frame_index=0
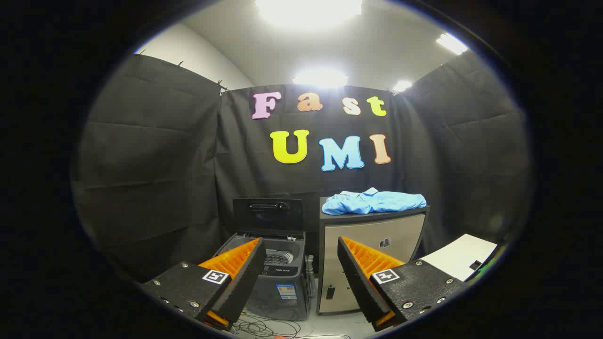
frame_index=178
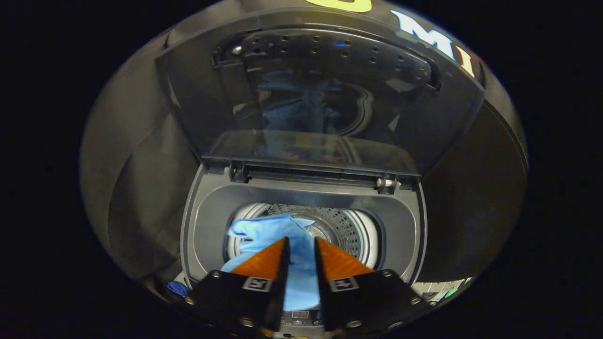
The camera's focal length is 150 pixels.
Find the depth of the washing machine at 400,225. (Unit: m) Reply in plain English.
Looks like 0.207 meters.
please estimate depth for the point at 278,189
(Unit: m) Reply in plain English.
It's roughly 0.218 meters from the lens.
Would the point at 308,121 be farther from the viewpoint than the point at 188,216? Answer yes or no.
No
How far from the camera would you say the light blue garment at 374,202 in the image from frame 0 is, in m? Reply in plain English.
0.494 meters, roughly.
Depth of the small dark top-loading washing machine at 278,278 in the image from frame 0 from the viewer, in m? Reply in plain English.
It's roughly 0.430 meters from the lens.
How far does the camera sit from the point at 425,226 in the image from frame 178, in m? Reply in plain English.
Looks like 0.182 meters.
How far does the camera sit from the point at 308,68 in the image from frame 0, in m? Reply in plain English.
Roughly 2.150 meters.
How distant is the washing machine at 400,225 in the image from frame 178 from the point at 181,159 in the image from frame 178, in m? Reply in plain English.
Close to 0.770 meters.
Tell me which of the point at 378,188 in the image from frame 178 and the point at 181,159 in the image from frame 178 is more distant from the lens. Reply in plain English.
The point at 181,159 in the image from frame 178, by depth.
